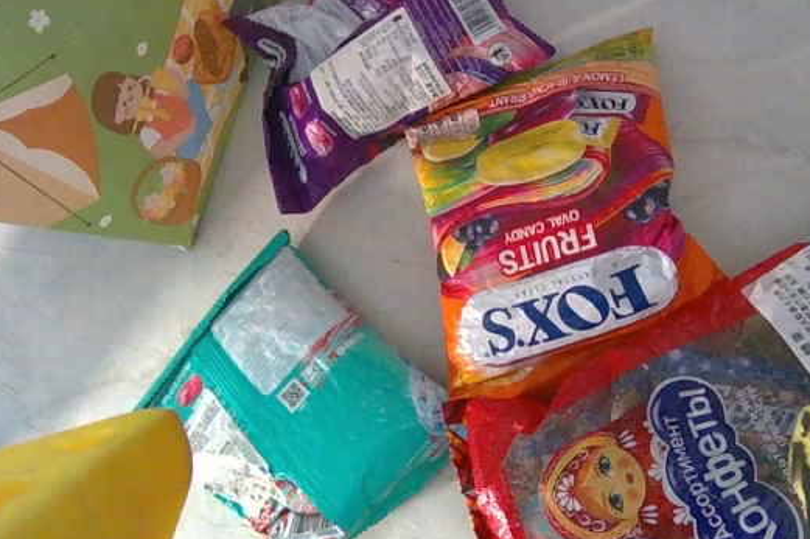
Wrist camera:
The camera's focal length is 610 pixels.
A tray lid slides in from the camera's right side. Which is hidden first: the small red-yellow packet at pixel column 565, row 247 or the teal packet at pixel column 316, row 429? the small red-yellow packet
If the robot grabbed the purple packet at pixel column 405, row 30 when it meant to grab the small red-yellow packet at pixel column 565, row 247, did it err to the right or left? left
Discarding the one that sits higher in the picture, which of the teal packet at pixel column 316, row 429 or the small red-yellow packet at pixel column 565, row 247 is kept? the teal packet
